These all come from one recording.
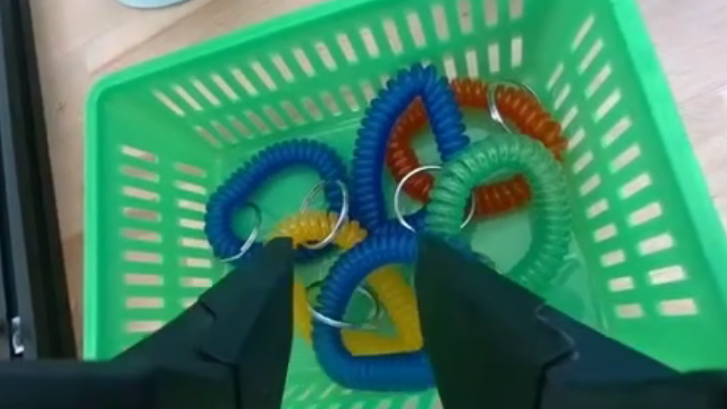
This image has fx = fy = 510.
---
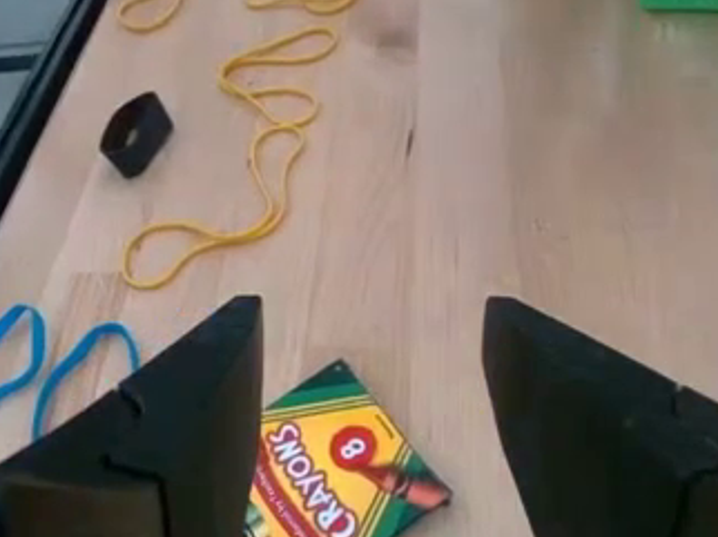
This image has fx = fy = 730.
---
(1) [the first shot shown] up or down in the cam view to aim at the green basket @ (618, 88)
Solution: Up, as the camera sees it.
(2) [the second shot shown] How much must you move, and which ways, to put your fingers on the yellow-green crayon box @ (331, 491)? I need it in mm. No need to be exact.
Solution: Go 5 mm to the left, 140 mm down and 120 mm forward.
